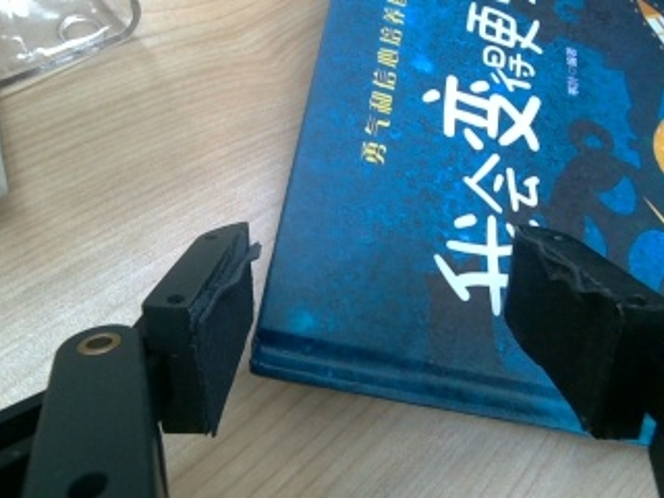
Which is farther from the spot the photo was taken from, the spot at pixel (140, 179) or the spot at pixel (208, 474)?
The spot at pixel (140, 179)
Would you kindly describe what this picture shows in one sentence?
A black two-fingered gripper is positioned over a blue hardcover book with Chinese writing on its cover, lying on a light wood-grain surface.
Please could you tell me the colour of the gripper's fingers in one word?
Black
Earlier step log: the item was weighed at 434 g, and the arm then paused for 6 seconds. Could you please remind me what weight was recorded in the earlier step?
434 g
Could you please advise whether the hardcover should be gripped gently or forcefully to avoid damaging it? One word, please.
Gently
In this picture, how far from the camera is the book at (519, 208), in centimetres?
About 12.6 cm
